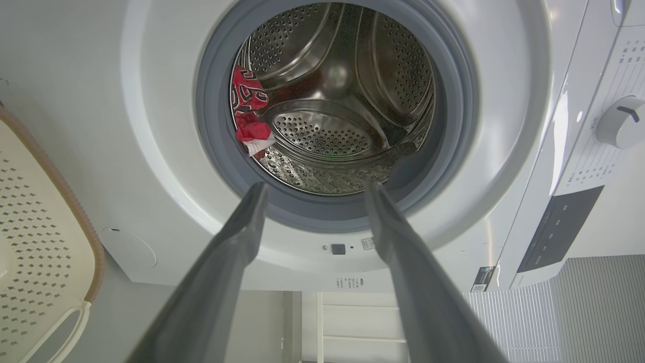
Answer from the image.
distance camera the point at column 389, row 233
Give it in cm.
About 8.2 cm.
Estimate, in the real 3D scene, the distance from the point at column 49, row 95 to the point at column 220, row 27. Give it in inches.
The distance is about 10.1 in.
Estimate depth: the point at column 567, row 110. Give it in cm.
Close to 26.4 cm.
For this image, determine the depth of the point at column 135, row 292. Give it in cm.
Somewhere near 55.9 cm.
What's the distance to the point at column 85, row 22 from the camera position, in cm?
It's about 25.8 cm away.
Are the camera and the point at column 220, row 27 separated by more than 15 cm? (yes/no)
Yes
